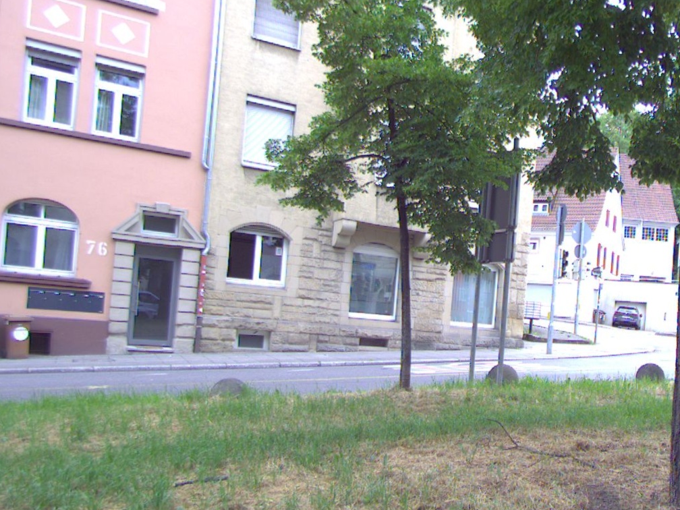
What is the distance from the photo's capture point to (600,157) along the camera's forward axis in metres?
5.64

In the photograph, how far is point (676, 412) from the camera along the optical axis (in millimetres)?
3641

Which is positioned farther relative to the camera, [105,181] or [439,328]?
[439,328]

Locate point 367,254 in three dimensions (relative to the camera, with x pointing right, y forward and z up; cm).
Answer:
(86, 2002, 1)

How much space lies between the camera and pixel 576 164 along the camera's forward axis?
18.4 feet

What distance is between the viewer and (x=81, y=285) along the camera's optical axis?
660 inches

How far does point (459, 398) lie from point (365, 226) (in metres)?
12.4

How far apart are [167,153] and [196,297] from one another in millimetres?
3467

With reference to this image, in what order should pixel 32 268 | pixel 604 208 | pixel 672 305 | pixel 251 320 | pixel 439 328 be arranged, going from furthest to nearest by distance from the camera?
pixel 604 208
pixel 439 328
pixel 251 320
pixel 32 268
pixel 672 305

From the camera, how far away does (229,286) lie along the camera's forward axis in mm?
17890

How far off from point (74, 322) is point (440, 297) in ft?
31.9

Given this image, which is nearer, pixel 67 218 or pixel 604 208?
pixel 67 218

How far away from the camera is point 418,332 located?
19569 mm

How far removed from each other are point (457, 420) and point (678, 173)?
297 centimetres

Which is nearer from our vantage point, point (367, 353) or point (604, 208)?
point (367, 353)

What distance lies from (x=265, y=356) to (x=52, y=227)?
8445 mm

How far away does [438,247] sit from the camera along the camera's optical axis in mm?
8404

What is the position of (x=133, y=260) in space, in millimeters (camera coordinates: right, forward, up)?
(-4937, 17455, -173)

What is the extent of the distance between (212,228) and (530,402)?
12.0 meters

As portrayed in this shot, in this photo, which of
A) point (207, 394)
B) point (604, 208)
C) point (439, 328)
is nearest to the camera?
point (207, 394)

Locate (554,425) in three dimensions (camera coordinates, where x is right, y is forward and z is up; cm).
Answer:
(198, 586, -152)

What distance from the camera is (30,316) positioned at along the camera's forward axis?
638 inches

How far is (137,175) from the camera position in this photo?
56.6ft
